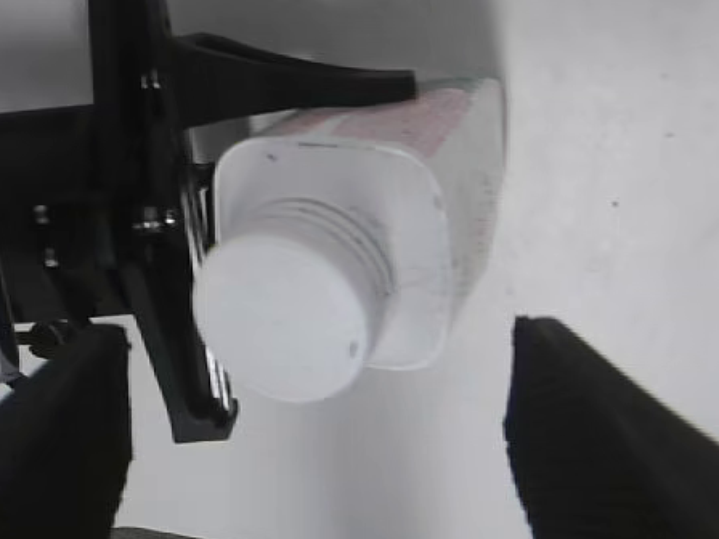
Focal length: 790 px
From the viewpoint of this photo, point (509, 68) is 23.3cm away.
Of the two, point (435, 148) and point (705, 26), the farther is point (705, 26).
The camera is separated from point (360, 406) by 31.2cm.
Measured from the camera, point (103, 260) is 20.0cm away.
The estimated depth of point (42, 151) from the camera is 20.1cm.
